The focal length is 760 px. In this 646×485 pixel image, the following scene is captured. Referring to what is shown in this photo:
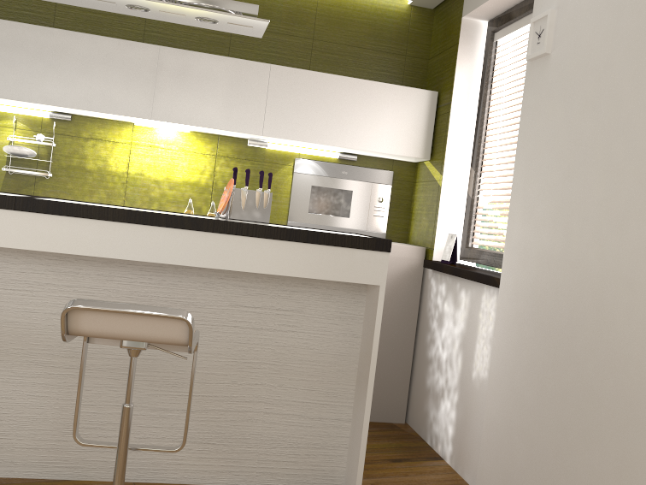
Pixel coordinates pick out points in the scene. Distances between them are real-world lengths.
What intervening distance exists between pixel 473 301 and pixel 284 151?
171cm

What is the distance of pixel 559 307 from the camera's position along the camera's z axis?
275 cm

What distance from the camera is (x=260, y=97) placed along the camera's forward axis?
4509 millimetres

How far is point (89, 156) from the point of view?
4.68 metres

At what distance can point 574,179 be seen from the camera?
273 cm

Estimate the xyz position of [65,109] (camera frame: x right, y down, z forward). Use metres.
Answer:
(-1.49, -0.77, 4.44)

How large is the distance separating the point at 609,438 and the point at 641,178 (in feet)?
2.69

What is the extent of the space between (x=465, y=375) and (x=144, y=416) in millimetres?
1591

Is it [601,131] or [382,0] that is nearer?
[601,131]

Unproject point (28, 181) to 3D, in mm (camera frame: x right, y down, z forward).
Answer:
(-1758, -365, 4620)

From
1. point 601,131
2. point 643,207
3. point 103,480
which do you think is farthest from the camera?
point 103,480

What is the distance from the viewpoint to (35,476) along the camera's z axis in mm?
3163

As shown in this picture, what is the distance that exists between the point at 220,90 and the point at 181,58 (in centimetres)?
28

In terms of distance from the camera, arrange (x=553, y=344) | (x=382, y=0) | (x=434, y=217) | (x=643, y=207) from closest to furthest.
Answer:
1. (x=643, y=207)
2. (x=553, y=344)
3. (x=434, y=217)
4. (x=382, y=0)

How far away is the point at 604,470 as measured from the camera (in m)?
2.36

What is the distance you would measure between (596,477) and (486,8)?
2.76 m

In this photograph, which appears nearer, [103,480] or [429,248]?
[103,480]

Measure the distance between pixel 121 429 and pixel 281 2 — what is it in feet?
10.3

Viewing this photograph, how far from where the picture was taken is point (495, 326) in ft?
10.8

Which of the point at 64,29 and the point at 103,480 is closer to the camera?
the point at 103,480

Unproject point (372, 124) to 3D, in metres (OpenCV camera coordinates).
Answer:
(0.31, -0.73, 4.64)

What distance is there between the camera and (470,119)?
178 inches

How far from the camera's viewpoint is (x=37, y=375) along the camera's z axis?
3.14 meters
